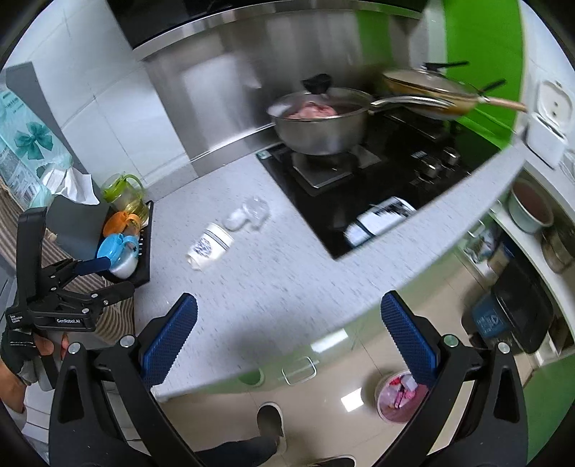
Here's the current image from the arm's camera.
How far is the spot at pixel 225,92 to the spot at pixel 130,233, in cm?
44.6 centimetres.
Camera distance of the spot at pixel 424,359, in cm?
6.1 centimetres.
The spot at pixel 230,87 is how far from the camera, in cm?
48.1 centimetres.
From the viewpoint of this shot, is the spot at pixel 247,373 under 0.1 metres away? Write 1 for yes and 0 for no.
0
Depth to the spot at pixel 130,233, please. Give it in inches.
18.5 inches.
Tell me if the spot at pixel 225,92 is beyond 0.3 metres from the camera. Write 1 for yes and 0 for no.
1
